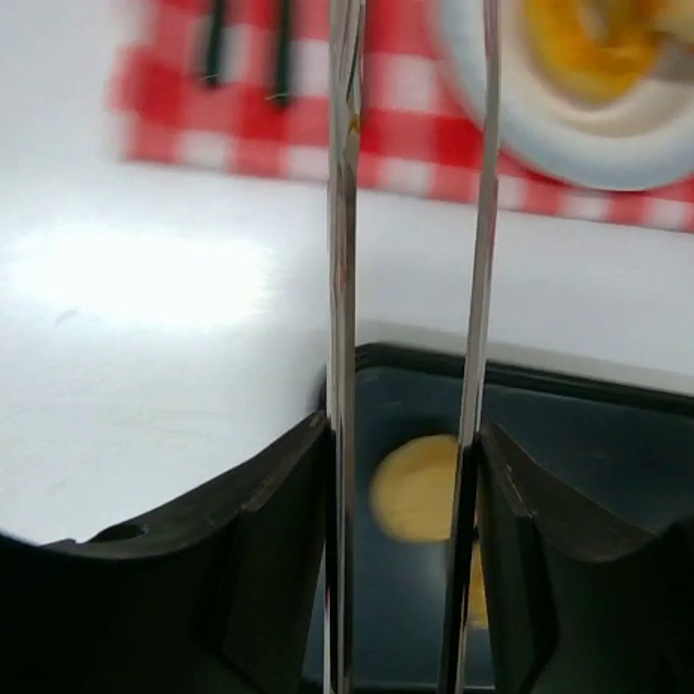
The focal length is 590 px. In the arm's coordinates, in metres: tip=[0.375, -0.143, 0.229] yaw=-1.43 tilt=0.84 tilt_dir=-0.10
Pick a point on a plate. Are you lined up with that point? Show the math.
Plate: pixel (666, 130)
Spot straight below the gripper: (329, 364)
Error right in the picture ≈ 0.195 m
Error up in the picture ≈ 0.140 m
Picture right, in the arm's axes = (cos(yaw), sin(yaw)) = (cos(-1.43), sin(-1.43)) = (0.140, -0.990)
Picture up, in the arm's axes = (-sin(yaw), cos(yaw)) = (0.990, 0.140)
Move = error right × picture right + error up × picture up = 0.195 × (0.140, -0.990) + 0.140 × (0.990, 0.140) = (0.166, -0.173) m
New position = tip + move = (0.375, -0.143) + (0.166, -0.173) = (0.541, -0.316) m
Length of the move = √(0.166² + (-0.173)²) = 0.240 m
Lined up (within 0.02 m)? 0.240 ≥ 0.02, so no
